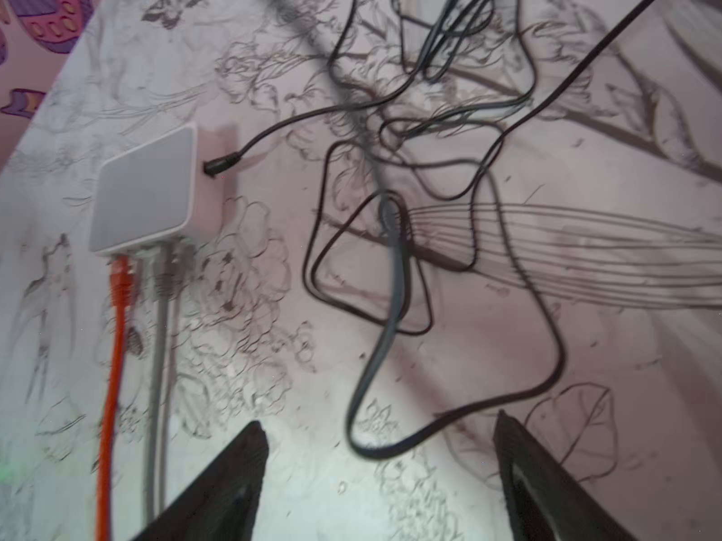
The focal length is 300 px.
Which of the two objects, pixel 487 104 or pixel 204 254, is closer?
pixel 487 104

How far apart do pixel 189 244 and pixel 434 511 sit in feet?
0.662

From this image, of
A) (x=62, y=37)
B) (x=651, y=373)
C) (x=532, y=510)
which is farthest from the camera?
(x=62, y=37)

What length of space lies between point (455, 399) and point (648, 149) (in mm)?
122

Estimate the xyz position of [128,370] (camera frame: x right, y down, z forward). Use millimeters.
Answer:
(-156, 63, 218)

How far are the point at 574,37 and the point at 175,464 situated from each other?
0.970ft

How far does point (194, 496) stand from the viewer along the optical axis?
6.9 centimetres

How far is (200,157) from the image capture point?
19.9 centimetres

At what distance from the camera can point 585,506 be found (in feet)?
0.199

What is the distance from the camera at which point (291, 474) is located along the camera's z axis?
15.5 centimetres

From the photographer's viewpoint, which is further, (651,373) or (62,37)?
(62,37)

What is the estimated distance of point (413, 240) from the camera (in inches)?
5.83

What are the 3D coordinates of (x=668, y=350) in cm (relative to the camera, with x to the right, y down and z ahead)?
(10.9, 2.6, 10.2)

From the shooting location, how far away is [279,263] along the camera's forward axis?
18.1 cm

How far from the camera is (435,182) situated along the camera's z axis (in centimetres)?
14.8

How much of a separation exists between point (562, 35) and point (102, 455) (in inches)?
13.51

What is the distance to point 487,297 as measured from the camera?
0.424ft

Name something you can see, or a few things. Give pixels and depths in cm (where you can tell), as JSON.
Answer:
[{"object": "thin-corded black barrel plug", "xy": [219, 165], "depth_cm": 19.5}, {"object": "grey network cable", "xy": [158, 337]}, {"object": "orange network cable", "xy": [116, 337]}]
